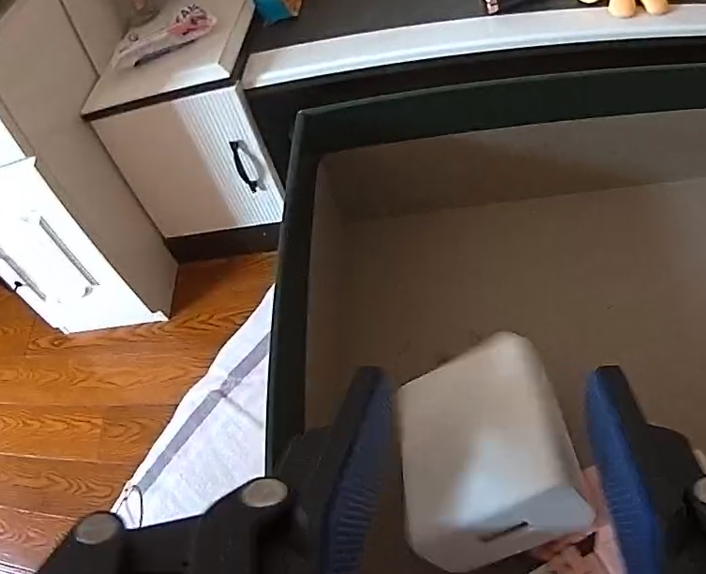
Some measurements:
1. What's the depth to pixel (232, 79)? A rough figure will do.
About 86 centimeters.
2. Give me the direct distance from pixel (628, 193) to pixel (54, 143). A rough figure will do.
About 90 centimeters.
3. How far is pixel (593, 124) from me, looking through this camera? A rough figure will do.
About 18 centimeters.
